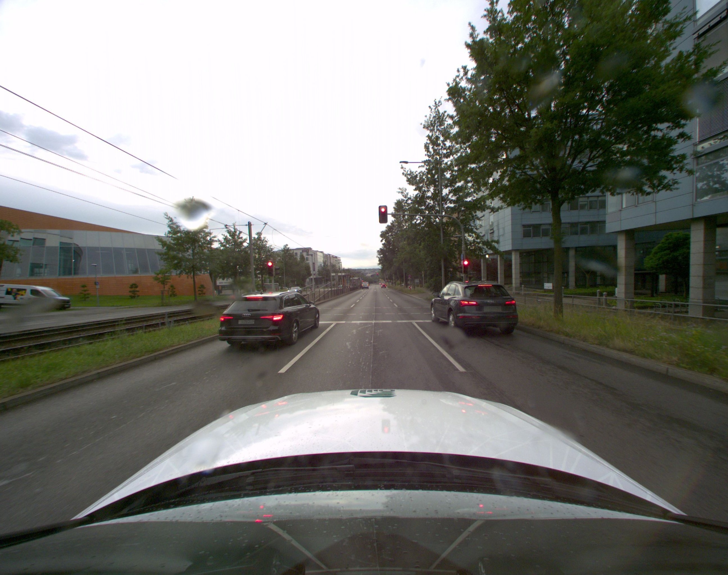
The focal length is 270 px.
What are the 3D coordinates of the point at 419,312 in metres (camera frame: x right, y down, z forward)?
(2.75, 1.46, 14.89)

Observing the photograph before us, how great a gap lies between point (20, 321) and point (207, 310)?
1287 cm

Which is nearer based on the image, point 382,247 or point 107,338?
point 107,338

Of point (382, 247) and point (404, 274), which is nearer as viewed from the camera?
point (404, 274)

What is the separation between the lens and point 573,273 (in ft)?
123

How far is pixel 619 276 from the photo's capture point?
2122 centimetres

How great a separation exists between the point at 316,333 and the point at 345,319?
140 inches

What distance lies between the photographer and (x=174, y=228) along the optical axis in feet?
129

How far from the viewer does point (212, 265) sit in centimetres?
3870

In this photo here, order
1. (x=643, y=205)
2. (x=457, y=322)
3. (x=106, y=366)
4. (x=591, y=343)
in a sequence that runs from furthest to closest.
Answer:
(x=643, y=205), (x=457, y=322), (x=591, y=343), (x=106, y=366)

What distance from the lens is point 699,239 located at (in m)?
15.8

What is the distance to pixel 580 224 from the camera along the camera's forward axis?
121 feet

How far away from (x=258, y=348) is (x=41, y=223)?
71193mm

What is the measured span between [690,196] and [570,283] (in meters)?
24.6

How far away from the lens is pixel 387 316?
13.3 meters

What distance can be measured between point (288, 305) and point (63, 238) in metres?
56.1

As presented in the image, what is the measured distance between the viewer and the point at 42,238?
40.4m

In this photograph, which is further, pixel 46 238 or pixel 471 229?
pixel 46 238

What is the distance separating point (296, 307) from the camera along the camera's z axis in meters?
7.78

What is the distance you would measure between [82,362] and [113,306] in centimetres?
3655

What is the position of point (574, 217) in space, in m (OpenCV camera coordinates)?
(27.85, -9.13, 36.87)

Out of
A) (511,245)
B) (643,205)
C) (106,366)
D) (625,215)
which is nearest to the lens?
(106,366)

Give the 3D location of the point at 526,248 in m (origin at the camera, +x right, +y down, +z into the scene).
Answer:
(21.67, -5.14, 37.49)
